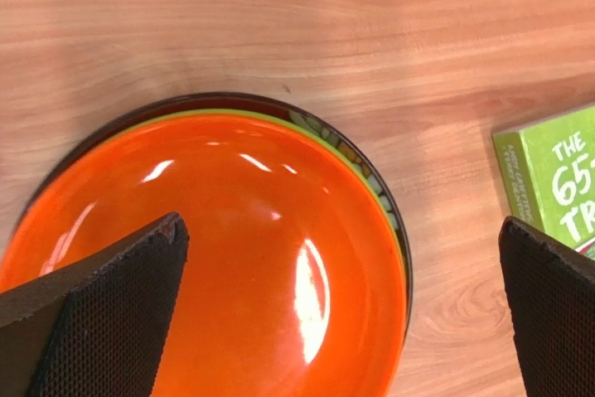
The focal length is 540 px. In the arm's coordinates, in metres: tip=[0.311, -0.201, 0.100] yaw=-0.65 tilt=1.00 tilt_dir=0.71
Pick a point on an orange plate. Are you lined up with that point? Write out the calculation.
Orange plate: at (229, 282)
Going straight down, the gripper lands at: (280, 222)
Offset right in the picture ≈ -0.020 m
Offset up in the picture ≈ -0.025 m
Picture right, in the arm's axes = (cos(yaw), sin(yaw)) = (cos(-0.65), sin(-0.65)) = (0.796, -0.605)
Picture up, in the arm's axes = (-sin(yaw), cos(yaw)) = (0.605, 0.796)
Move = offset right · picture right + offset up · picture up = -0.020 · (0.796, -0.605) + (-0.025) · (0.605, 0.796) = (-0.031, -0.008) m
Target = tip + move = (0.311, -0.201) + (-0.031, -0.008) = (0.280, -0.209) m
Length of the move = √((-0.031)² + (-0.008)²) = 0.032 m
Lined up (within 0.02 m)? 0.032 ≥ 0.02, so no
